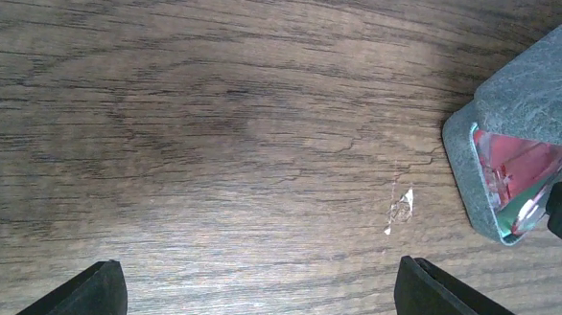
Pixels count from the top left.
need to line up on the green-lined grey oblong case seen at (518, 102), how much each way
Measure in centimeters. 9.0cm to the right and 3.0cm up
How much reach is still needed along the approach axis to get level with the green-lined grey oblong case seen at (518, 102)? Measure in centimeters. about 5.3cm
